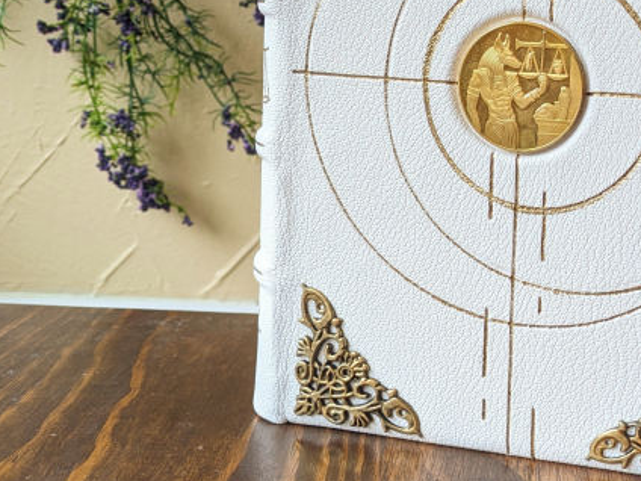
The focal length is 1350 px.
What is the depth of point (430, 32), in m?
0.416
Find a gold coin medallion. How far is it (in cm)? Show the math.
Location: (522, 86)
Endpoints: (504, 23), (538, 150)
Size in the image = sqrt((538 - 504)**2 + (150 - 23)**2) = 131 px
True size ~ 4.0 cm
Depth = focal length * true size / size in the image = 1350 * 4.0 / 131 = 41.2 cm
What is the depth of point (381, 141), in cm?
42.4
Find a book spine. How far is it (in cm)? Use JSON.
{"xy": [274, 80], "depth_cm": 43.4}
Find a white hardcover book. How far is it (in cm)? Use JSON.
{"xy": [528, 56], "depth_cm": 40.7}
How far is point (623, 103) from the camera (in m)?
0.402
